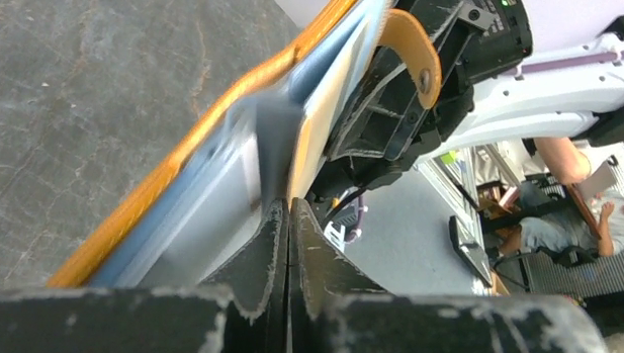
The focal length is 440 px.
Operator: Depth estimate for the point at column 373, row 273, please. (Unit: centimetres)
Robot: Depth: 57.2 cm.
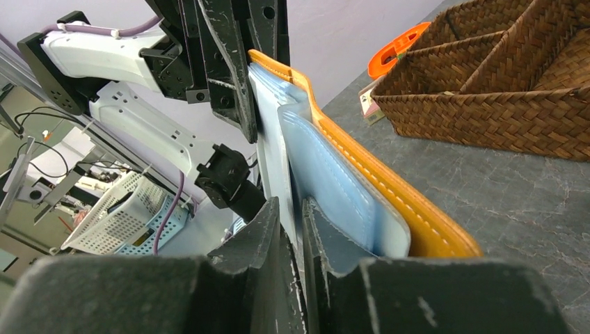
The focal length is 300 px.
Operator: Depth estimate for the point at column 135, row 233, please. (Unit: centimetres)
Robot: Depth: 79.7 cm.
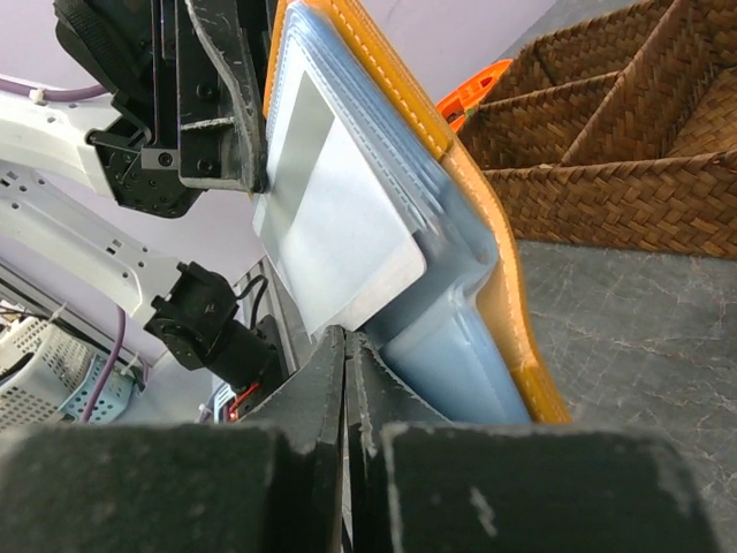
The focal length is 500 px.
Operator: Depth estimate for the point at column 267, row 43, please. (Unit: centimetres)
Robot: Depth: 18.5 cm.
